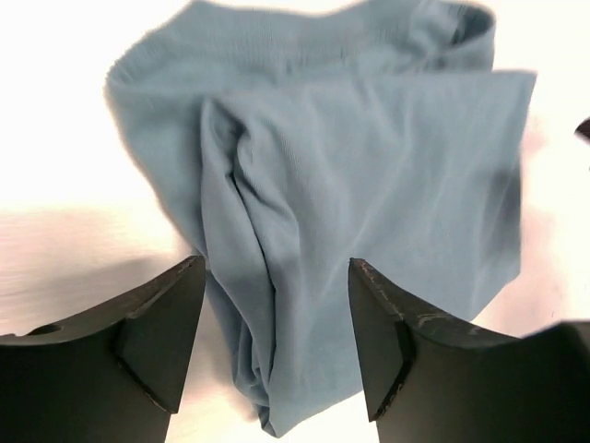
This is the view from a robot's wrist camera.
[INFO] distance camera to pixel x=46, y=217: 165 millimetres
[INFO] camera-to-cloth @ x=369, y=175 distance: 212 millimetres
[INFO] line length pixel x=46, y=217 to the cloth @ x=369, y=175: 167 millimetres
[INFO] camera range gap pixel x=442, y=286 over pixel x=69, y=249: 77 millimetres
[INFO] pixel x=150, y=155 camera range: 183 millimetres
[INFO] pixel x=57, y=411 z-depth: 62 millimetres
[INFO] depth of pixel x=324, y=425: 282 millimetres
